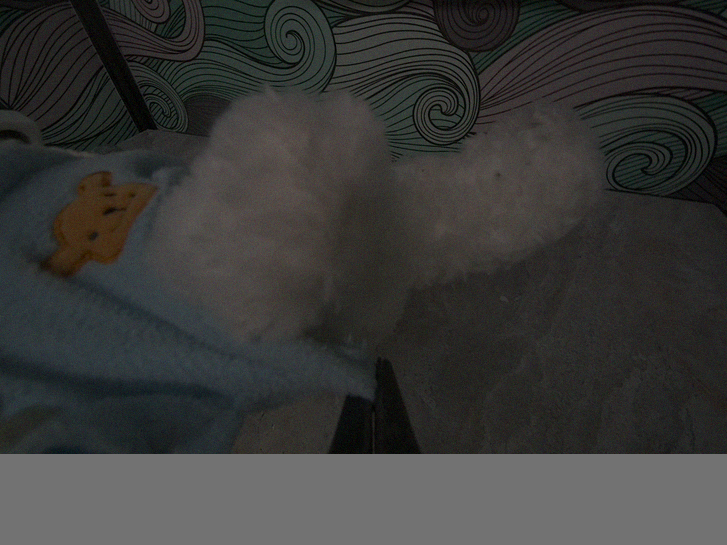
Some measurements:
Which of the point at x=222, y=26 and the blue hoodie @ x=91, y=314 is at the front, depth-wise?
blue hoodie @ x=91, y=314

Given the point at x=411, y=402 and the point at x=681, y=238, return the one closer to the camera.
point at x=411, y=402

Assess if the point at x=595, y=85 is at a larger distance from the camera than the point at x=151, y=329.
Yes.

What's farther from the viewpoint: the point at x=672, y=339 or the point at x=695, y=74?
point at x=695, y=74

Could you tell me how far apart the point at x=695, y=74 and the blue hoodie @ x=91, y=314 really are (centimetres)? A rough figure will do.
64

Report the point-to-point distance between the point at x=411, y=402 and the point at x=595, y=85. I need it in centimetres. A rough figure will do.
49

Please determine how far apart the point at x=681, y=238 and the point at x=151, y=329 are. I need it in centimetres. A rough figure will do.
56

